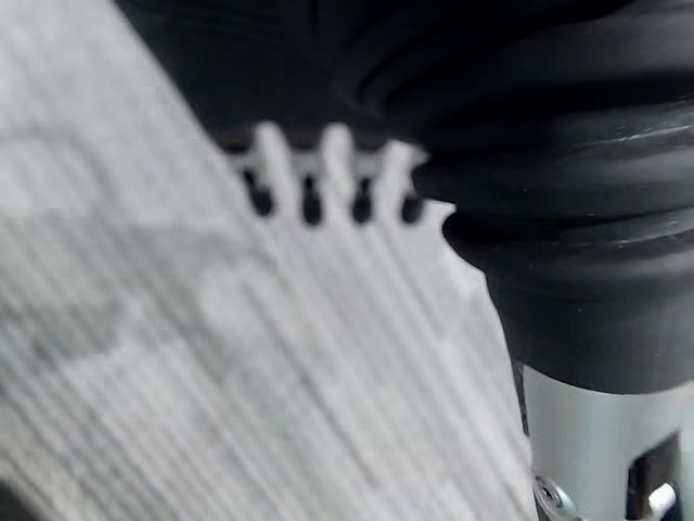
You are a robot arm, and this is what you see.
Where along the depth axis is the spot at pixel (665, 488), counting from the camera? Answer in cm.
8.3cm

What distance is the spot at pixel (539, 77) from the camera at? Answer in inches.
2.0in

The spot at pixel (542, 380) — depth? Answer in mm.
84mm

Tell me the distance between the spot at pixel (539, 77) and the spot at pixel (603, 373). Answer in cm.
6.0cm

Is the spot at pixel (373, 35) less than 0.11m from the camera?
yes

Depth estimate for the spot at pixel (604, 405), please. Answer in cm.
7.5cm

